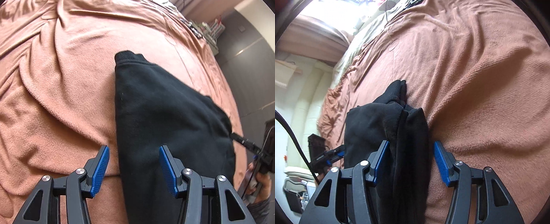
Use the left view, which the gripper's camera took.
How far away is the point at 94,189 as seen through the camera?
0.062m

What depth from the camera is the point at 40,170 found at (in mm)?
76

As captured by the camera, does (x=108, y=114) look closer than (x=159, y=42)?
Yes

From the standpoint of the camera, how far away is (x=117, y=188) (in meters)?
0.109

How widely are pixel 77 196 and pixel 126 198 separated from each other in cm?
6.7

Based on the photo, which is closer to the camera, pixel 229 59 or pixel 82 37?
pixel 82 37

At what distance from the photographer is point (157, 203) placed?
0.326 feet

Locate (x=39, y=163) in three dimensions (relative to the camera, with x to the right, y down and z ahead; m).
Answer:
(-0.090, 0.047, 0.077)

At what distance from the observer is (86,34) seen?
16.0 centimetres

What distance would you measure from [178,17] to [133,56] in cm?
45.2

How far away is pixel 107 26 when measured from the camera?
193 mm

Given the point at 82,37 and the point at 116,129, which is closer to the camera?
the point at 116,129

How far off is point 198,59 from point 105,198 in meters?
0.451

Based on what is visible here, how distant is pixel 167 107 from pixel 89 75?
0.341ft

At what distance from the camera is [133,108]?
12.5cm

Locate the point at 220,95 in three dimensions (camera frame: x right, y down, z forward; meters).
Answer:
(0.284, -0.059, 0.344)

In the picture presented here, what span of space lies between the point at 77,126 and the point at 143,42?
22.0 cm

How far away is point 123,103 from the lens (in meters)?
0.125

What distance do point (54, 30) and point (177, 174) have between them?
0.840 feet

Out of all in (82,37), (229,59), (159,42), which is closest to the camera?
(82,37)

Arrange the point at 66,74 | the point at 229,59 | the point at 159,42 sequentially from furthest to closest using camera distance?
the point at 229,59, the point at 159,42, the point at 66,74

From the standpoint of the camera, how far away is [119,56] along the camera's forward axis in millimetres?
143

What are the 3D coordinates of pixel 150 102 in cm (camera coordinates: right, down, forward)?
(1.4, -1.1, 13.3)
